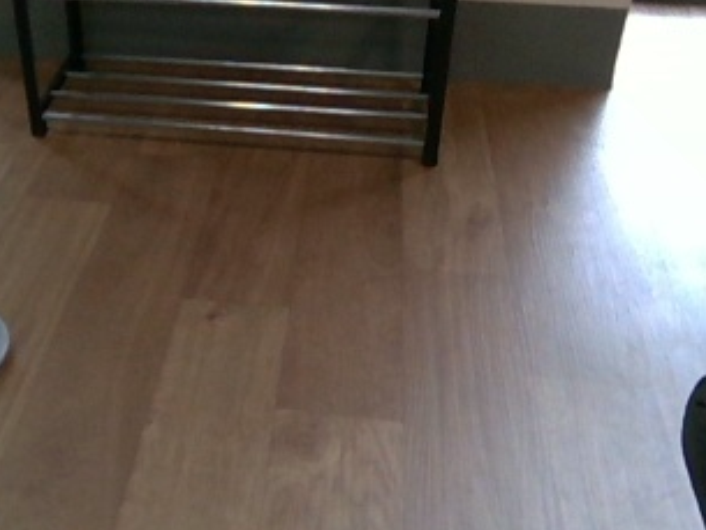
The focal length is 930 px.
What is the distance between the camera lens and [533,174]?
1107 millimetres

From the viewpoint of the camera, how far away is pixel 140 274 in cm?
90.4

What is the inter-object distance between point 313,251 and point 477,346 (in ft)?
0.658

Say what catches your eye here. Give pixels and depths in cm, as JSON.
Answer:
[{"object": "floor", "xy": [19, 508], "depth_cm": 68.4}]

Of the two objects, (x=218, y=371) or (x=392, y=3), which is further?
(x=392, y=3)

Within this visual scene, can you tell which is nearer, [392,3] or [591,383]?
[591,383]

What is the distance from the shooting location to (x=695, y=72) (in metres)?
1.357

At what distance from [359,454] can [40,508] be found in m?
0.251

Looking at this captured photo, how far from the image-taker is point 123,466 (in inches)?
28.42

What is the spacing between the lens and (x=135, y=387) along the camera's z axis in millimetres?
788

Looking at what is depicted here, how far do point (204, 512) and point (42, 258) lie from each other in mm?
354

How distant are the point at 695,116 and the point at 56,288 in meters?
0.843

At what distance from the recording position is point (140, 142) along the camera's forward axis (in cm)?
111.5

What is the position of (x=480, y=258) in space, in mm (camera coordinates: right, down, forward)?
(126, -9, 963)

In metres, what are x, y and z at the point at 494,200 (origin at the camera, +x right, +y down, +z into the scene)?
(0.154, -0.074, 1.055)

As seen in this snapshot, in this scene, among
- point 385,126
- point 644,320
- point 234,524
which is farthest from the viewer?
point 385,126

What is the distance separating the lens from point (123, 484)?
0.709 meters

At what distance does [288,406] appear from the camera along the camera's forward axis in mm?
785
